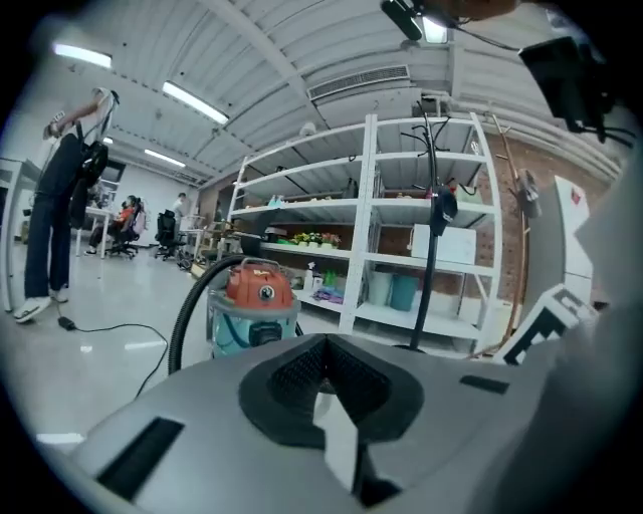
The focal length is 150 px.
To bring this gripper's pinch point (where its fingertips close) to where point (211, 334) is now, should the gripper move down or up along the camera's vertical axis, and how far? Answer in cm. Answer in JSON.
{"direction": "down", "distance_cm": 33.2}

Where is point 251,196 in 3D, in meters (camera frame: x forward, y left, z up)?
(2.425, 1.274, 1.047)

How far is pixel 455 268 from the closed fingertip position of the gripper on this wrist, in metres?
1.089

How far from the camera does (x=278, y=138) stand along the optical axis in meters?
2.716

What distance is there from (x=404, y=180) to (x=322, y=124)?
1.759 meters

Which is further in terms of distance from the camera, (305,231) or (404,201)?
(305,231)

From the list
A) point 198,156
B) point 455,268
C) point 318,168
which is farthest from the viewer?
point 198,156

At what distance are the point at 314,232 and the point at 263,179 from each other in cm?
98.3

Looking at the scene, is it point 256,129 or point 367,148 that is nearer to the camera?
point 367,148

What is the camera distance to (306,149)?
67.28 inches

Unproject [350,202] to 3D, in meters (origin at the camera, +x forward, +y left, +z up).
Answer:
(1.188, -0.207, 0.435)

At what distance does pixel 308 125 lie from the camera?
5.287 ft

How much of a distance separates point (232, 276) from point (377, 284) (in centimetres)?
112.0

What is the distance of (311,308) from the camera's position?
1533 mm

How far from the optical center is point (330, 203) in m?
1.277

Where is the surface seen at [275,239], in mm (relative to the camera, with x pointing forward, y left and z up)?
(1654, 544, 184)

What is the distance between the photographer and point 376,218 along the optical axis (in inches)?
58.01

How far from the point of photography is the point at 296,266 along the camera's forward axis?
7.127ft

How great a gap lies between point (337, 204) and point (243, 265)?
3.175ft

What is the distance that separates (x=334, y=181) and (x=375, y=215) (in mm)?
689

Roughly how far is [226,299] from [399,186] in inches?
72.58

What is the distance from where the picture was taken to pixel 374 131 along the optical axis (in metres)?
1.149

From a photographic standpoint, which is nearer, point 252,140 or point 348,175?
point 348,175

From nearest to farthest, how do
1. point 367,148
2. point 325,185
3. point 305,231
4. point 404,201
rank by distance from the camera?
point 404,201, point 367,148, point 325,185, point 305,231

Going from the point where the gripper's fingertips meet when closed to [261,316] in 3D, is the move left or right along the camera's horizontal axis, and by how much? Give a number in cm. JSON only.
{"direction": "left", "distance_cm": 17.8}

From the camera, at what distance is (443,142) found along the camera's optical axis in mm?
1102

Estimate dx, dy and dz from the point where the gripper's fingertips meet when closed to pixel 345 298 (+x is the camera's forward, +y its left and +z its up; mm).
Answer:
(1010, -147, -270)
